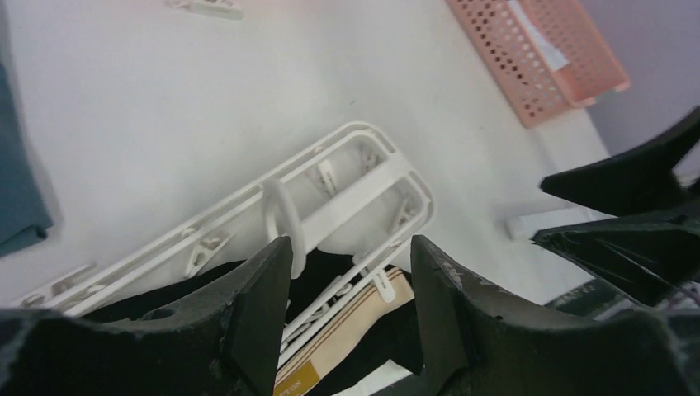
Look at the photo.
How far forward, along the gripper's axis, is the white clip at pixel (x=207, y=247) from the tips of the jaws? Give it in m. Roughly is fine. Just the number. 0.08
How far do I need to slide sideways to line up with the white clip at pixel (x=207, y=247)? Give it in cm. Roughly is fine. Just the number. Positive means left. 13
